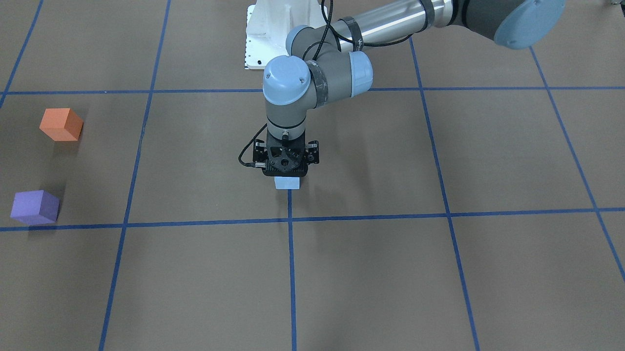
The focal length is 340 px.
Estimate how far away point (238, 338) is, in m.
0.72
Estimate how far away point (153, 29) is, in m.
1.07
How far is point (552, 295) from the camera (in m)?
0.79
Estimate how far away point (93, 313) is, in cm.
72.4
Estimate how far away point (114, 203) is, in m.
0.83
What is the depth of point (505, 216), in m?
0.86
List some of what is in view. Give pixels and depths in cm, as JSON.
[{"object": "purple foam block", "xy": [30, 207], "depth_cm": 75.3}]
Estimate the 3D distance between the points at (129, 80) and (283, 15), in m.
0.49
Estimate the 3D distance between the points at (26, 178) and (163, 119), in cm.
35.5
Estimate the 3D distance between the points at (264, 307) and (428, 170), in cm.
54.8
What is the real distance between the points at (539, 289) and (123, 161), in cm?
107.3
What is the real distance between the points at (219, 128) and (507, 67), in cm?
91.5
